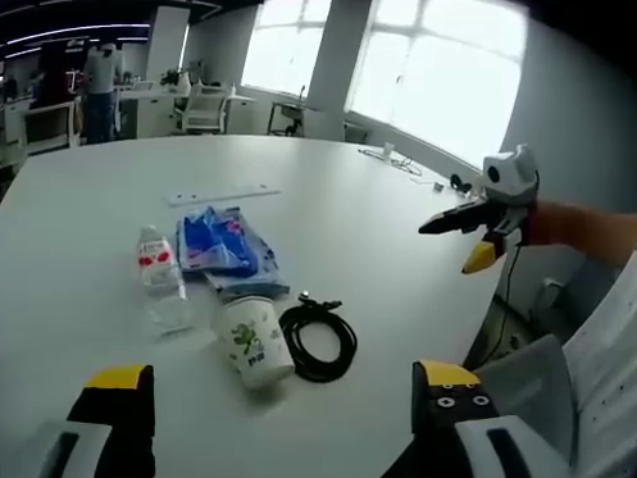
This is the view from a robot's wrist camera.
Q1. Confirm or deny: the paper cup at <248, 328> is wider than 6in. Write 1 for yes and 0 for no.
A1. 0

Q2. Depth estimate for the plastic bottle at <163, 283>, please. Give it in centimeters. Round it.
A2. Close to 29cm.

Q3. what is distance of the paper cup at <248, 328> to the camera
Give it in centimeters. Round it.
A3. 26cm from the camera.

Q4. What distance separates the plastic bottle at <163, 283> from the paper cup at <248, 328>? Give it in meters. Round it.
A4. ~0.12m

